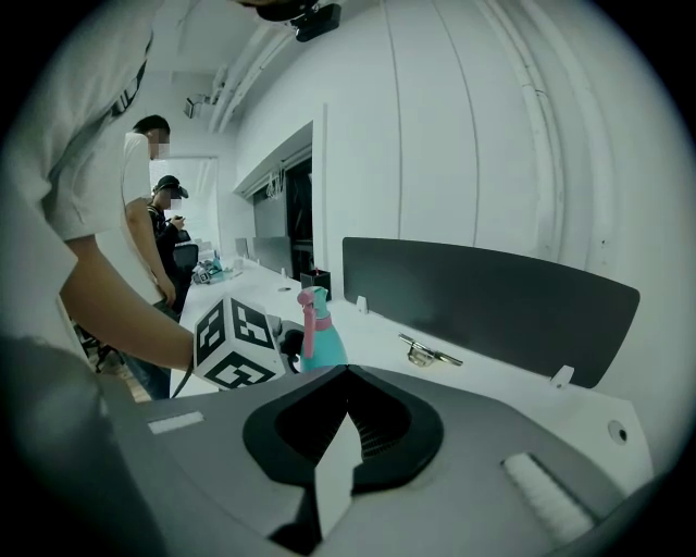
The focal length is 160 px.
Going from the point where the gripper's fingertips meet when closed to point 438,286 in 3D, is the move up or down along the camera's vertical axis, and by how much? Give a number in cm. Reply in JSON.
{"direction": "up", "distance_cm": 3.3}

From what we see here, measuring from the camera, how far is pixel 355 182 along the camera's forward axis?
74.2 cm

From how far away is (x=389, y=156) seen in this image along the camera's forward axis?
597mm

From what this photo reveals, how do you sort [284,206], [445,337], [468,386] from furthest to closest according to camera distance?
[284,206]
[445,337]
[468,386]

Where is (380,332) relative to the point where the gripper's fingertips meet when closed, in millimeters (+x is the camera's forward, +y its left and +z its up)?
(336, -95, -99)

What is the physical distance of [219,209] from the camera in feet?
6.735

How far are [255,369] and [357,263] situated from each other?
0.441m

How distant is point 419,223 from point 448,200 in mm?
140

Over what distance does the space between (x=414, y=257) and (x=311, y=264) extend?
4.763ft

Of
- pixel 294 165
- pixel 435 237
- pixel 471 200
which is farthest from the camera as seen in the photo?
pixel 294 165

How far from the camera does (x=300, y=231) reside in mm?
1663

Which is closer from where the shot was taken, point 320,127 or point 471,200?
point 471,200

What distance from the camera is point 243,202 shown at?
7.500 ft

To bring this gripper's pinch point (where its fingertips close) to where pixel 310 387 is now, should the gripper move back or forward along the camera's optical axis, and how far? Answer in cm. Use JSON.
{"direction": "back", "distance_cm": 3.3}

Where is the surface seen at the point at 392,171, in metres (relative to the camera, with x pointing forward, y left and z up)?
(0.612, -0.184, 0.455)

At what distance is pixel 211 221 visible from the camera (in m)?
2.112

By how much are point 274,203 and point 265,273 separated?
1248mm

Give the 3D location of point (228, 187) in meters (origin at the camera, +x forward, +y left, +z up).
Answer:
(2.062, 1.903, 1.442)

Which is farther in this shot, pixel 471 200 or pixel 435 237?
pixel 435 237

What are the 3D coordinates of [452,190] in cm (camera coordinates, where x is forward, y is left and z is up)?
(48.6, -37.2, 31.2)

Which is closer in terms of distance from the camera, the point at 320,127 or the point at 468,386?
the point at 468,386

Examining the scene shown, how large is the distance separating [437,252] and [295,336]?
0.337m

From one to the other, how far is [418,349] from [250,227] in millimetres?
2999

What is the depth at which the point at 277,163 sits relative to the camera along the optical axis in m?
1.361

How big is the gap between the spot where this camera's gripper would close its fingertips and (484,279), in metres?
0.339

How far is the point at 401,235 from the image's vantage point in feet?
2.167

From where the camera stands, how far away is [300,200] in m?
1.546
